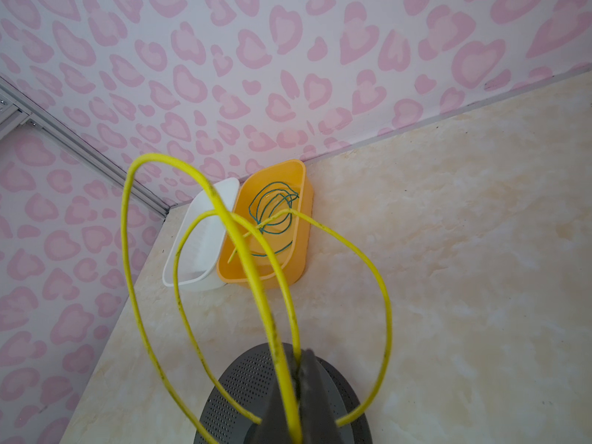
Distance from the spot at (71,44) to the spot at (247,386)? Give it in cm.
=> 66.3 cm.
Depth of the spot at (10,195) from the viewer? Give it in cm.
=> 56.3 cm.
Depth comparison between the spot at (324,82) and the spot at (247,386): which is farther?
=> The spot at (324,82).
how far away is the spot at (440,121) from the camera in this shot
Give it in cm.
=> 45.8 cm.
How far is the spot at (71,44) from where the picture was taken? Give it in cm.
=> 48.6 cm.
